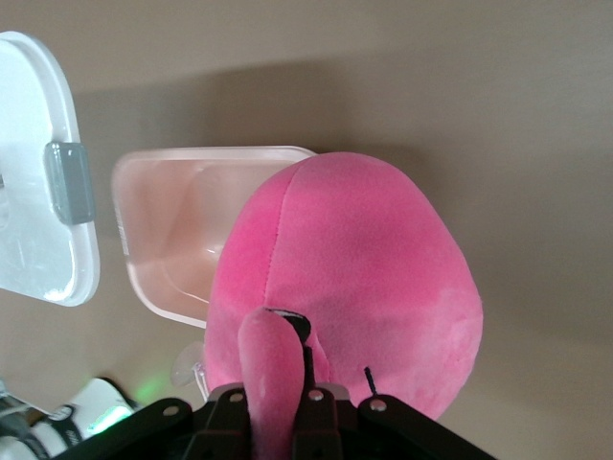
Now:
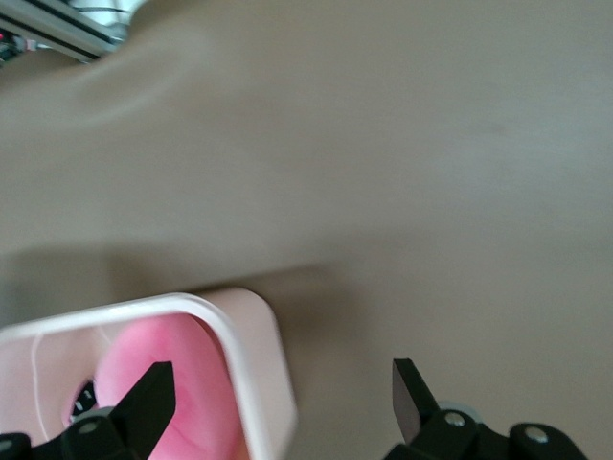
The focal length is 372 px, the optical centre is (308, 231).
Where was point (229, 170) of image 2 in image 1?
[351, 31]
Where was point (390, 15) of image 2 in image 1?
out of view
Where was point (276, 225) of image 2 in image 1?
[386, 99]
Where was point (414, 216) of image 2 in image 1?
[535, 114]
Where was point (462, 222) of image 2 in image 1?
[585, 130]
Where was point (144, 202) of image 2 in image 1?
[257, 53]
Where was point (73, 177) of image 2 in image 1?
[189, 15]
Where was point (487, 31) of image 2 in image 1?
out of view
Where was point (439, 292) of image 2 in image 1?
[533, 196]
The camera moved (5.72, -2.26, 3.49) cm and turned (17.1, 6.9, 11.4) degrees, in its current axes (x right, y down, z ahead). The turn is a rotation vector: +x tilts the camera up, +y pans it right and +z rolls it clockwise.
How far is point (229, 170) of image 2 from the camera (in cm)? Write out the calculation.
Match in image 1: (351, 31)
Lens distortion: small
Without the rotation = (351, 31) rotated by (-17.1, -6.9, -11.4) degrees = (278, 157)
Shift in x = 278 - 229 = 49 px
Pixels from centre = 278 - 308 = -30 px
Depth = (focal length * move right - pixels from centre * move ahead) / shift = (372 * 5.72 - (-30) * 3.49) / 49 = (2127.84 - (-104.7)) / 49 = 2232.54 / 49 = 45.6 cm
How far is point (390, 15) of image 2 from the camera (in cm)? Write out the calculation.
Match in image 1: out of view, so can't triangulate
Depth ~ 38.5 cm
